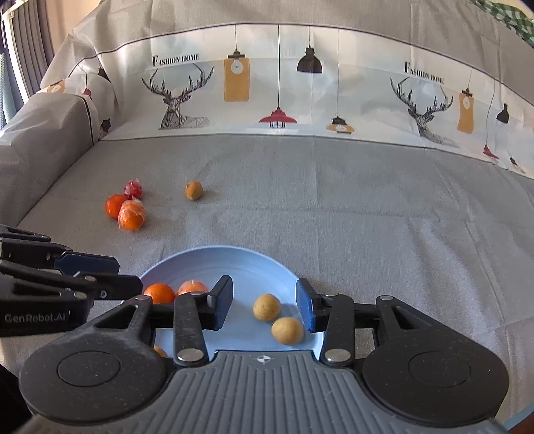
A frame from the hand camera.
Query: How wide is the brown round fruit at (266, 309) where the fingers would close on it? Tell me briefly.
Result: About 2.6 cm, judging by the image.
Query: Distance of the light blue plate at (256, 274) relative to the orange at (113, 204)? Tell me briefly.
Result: About 23.8 cm, straight-line.
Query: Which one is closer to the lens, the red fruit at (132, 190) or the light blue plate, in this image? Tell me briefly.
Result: That would be the light blue plate.
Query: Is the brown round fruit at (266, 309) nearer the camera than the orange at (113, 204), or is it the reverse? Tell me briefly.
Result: It looks like the brown round fruit is nearer.
